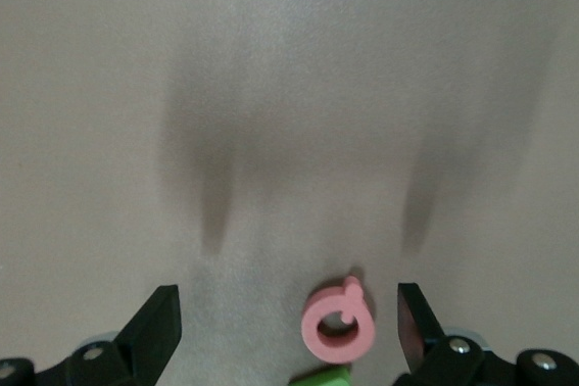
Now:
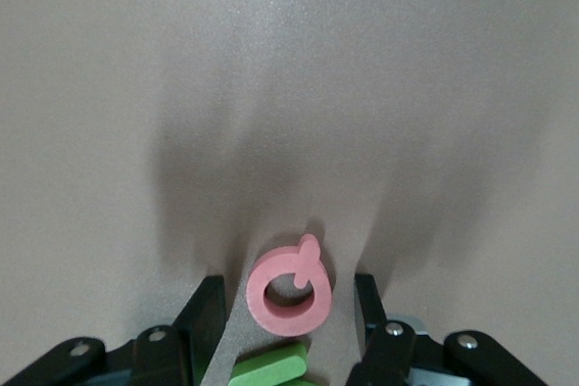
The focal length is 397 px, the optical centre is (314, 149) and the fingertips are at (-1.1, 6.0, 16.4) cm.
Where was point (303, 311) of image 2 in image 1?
[350, 342]
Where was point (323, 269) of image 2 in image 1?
[365, 306]
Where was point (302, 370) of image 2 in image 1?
out of view
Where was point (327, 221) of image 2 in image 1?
[366, 262]
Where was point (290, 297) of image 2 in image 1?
[337, 329]
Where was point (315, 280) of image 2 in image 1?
[359, 315]
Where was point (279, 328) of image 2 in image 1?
[330, 356]
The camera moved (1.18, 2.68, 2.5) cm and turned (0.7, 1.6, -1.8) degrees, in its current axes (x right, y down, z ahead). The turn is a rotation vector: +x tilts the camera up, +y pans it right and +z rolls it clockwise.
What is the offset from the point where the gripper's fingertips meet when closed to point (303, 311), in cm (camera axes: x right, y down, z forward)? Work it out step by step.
In image 1: (350, 342)
Lens distortion: small
With the camera's turn undone = (350, 342) rotated by (-0.7, -1.6, 1.8) degrees = (333, 349)
Parallax in y = 349 − 311 = 38 px
Pixels from centre = 349 − 149 = 200 px
Depth = (focal length × move down − pixels from centre × move ahead) / parallax = (397 × 2.68 − 200 × 2.5) / 38 = (1063.96 − 500) / 38 = 563.96 / 38 = 14.8 cm
Right of the camera = (x − centre x) × depth / focal length = (303 − 314) × 14.8 / 397 = -0.4 cm
Down from the camera = (y − centre y) × depth / focal length = (311 − 149) × 14.8 / 397 = 6.0 cm
From the fingertips = (right, down, depth) − fingertips = (-0.4, 6.0, 14.8) − (-1.1, 6.0, 16.4) = (0.7, 0.0, -1.6) cm
Would closing now pinch that exact spot? yes
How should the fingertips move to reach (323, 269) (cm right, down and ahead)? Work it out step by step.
In image 1: (365, 306)
Lens distortion: small
With the camera's turn undone = (365, 306) rotated by (-0.7, -1.6, 1.8) degrees = (349, 313)
Parallax in y = 313 − 269 = 44 px
Pixels from centre = 313 − 149 = 164 px
Depth = (focal length × move down − pixels from centre × move ahead) / parallax = (397 × 2.68 − 164 × 2.5) / 44 = (1063.96 − 410) / 44 = 653.96 / 44 = 14.9 cm
Right of the camera = (x − centre x) × depth / focal length = (323 − 314) × 14.9 / 397 = 0.3 cm
Down from the camera = (y − centre y) × depth / focal length = (269 − 149) × 14.9 / 397 = 4.5 cm
From the fingertips = (right, down, depth) − fingertips = (0.3, 4.5, 14.9) − (-1.1, 6.0, 16.4) = (1.4, -1.5, -1.5) cm
Would closing now pinch that exact spot? maybe
